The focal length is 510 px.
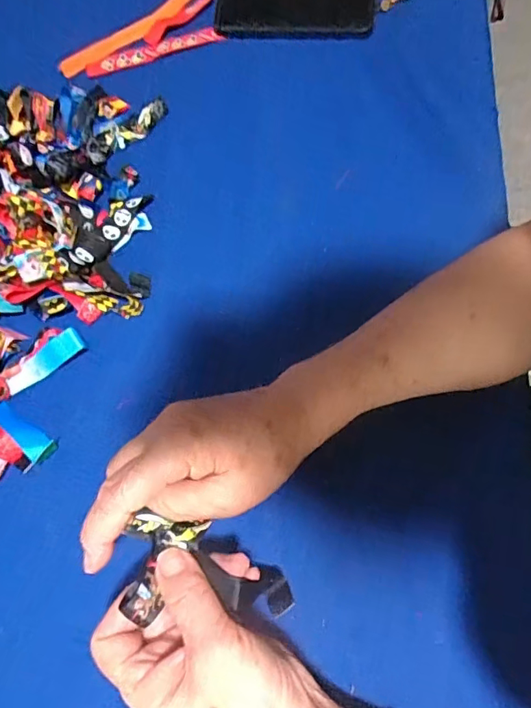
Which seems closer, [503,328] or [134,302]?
[503,328]

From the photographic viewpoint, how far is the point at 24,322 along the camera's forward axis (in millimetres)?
459

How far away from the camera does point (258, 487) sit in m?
0.298

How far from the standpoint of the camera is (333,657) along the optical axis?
32.6 centimetres

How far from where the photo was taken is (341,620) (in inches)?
13.20

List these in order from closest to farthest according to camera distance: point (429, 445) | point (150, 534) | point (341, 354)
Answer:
1. point (150, 534)
2. point (341, 354)
3. point (429, 445)

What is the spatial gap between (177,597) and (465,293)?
25.9cm

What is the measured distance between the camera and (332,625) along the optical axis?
33.5 cm

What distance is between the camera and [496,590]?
338 millimetres

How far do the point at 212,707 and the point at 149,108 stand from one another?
1.638 ft

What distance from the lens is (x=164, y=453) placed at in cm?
28.5

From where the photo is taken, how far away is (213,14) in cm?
57.7

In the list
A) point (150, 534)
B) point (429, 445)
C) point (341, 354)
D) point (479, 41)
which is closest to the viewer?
point (150, 534)

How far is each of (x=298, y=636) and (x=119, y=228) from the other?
1.210 feet

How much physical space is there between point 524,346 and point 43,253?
0.381 m

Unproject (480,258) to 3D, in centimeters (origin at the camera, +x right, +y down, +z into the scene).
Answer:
(15.2, -6.6, 35.2)

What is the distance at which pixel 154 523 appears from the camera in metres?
0.307

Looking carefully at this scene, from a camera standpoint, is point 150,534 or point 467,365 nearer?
point 150,534

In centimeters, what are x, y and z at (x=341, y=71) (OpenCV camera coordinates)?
(8.0, -28.7, 53.6)

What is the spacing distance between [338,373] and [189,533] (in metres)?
0.135

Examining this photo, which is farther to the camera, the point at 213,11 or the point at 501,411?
the point at 213,11

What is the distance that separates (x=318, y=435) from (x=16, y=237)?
0.991 ft

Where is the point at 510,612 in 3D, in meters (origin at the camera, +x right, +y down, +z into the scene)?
(0.171, 0.181, 0.330)
